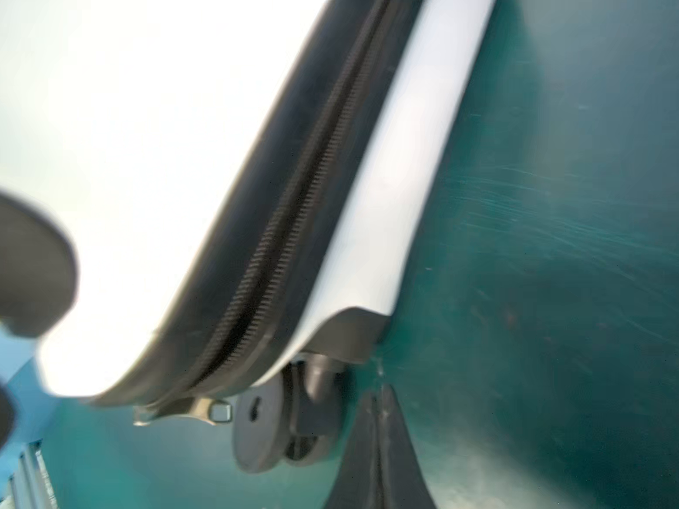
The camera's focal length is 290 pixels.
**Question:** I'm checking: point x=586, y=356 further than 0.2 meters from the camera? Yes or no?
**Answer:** No

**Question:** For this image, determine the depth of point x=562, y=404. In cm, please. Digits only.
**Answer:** 12.5

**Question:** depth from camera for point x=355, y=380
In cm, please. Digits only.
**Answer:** 19.8

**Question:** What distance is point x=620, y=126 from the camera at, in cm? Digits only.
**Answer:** 14.1

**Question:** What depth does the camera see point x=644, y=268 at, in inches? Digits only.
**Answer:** 4.7

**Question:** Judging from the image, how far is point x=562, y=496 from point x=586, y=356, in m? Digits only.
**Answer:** 0.056

